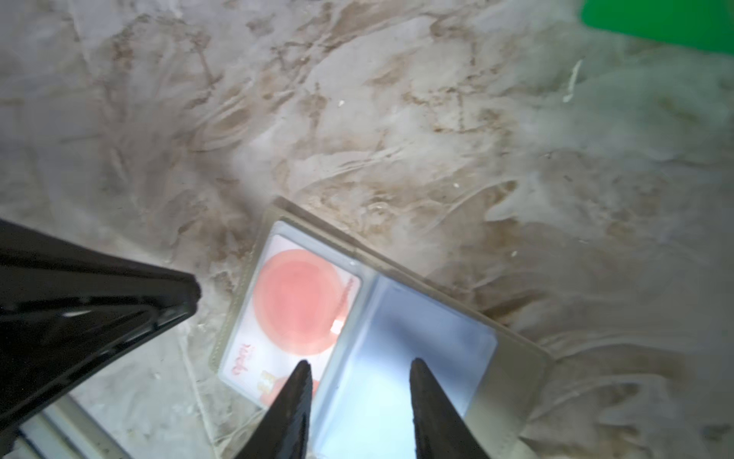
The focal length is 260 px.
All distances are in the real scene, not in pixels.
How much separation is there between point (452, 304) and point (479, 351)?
0.075ft

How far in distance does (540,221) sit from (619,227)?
0.029 m

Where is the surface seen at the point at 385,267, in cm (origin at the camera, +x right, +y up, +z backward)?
(1.3, -2.0, -13.7)

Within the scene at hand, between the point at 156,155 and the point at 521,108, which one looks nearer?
the point at 521,108

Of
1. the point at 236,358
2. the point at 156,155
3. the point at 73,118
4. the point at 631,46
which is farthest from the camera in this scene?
the point at 73,118

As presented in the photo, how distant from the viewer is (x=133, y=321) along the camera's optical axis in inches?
4.10

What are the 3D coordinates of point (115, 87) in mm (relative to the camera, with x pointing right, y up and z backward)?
(-184, 98, -192)

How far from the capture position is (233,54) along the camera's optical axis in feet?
0.540

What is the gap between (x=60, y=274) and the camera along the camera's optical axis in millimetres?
86

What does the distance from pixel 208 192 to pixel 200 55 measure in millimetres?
87

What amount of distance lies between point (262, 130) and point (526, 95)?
143mm

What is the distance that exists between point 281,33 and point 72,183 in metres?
0.202

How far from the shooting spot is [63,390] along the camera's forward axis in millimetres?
96

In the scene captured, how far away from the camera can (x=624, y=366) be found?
0.358ft

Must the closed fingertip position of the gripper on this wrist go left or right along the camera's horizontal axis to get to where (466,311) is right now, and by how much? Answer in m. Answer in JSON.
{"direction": "right", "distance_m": 0.052}

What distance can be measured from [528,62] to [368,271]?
12.1 centimetres

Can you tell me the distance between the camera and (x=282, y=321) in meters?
0.147

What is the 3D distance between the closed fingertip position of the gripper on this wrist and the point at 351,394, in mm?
50

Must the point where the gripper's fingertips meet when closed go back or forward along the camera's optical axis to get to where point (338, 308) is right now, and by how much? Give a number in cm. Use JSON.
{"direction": "forward", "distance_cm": 4.4}

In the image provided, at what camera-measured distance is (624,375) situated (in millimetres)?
109

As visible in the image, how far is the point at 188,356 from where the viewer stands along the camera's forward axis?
0.560 feet

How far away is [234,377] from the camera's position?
0.159 metres

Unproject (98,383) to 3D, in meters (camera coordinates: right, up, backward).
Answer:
(-0.197, -0.110, -0.193)

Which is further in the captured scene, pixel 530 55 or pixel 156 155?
pixel 156 155

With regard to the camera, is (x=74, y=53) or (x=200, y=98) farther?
(x=74, y=53)

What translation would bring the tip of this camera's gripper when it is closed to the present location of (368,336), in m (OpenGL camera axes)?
(0.005, -0.002, -0.038)

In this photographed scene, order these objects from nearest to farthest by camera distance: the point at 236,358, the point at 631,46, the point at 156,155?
1. the point at 631,46
2. the point at 236,358
3. the point at 156,155
